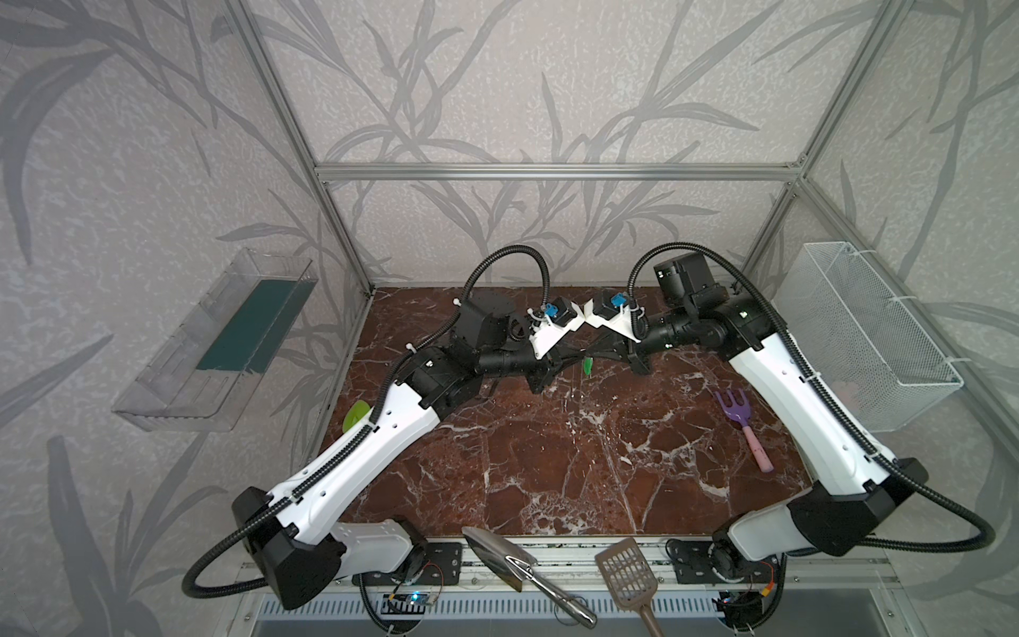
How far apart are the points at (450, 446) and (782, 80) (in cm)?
108.8
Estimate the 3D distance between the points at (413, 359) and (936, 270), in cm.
87.5
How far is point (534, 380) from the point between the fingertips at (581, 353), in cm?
10.5
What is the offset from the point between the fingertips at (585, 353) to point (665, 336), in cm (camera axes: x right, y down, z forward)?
10.5, -3.3, -9.0
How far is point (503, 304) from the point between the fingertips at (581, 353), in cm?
19.4
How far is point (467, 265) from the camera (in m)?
1.229
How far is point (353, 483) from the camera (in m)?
0.425
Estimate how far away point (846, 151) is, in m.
0.856
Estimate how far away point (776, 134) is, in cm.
91.8
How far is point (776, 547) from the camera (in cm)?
56.8
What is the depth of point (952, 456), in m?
0.646
